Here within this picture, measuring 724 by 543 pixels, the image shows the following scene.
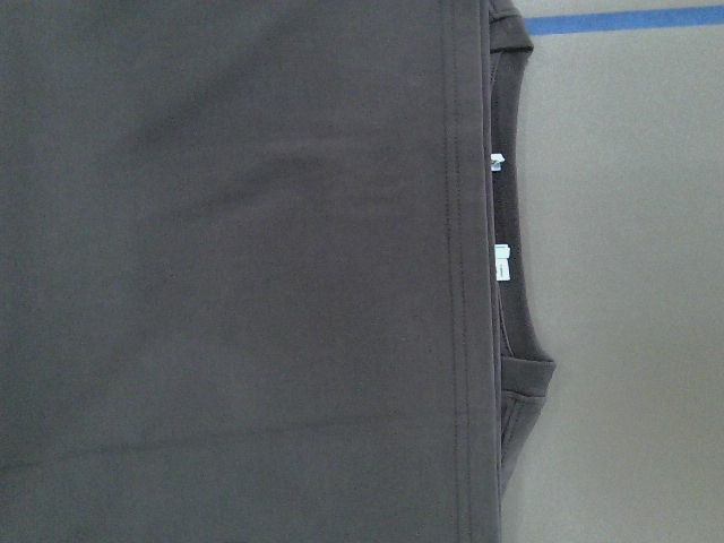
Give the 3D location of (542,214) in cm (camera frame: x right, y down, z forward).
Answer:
(9.5, -2.9, 27.8)

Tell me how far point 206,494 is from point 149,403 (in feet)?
0.192

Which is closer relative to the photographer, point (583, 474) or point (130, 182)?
point (583, 474)

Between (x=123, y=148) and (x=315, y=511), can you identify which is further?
(x=123, y=148)

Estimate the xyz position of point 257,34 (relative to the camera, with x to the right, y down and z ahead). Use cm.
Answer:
(-6.0, -13.3, 29.6)

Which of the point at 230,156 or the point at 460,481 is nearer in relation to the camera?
the point at 460,481

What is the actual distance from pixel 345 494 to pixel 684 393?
18.2 centimetres

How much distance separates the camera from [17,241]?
30.2 centimetres

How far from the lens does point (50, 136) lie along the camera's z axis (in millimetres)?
303

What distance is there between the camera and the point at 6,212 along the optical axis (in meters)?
0.303

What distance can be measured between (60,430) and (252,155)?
188mm

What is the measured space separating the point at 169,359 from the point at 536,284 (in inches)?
8.01

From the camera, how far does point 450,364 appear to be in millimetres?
275

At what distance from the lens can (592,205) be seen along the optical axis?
0.276m

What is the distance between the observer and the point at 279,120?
0.292 metres

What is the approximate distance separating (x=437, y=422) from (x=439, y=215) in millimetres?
109

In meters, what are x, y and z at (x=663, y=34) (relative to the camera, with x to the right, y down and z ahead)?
(0.160, -0.125, 0.277)

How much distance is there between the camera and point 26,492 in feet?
0.956

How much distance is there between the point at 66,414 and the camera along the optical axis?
29.2 centimetres

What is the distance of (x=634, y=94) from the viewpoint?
10.90 inches

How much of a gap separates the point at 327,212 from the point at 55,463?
8.12 inches
